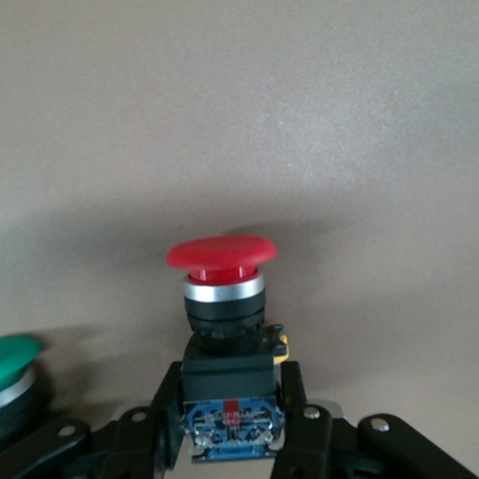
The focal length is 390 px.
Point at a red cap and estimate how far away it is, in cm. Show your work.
Pixel: (221, 259)
Edge pixels: (167, 259), (269, 259)
Size in pixels = 269 - 167 = 102 px
Real size: about 3.8 cm
Distance from the camera = focal length * real size / size in pixels = 390 * 3.8 / 102 = 14.5 cm
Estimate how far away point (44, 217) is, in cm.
16.2
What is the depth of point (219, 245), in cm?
14.5
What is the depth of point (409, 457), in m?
0.094
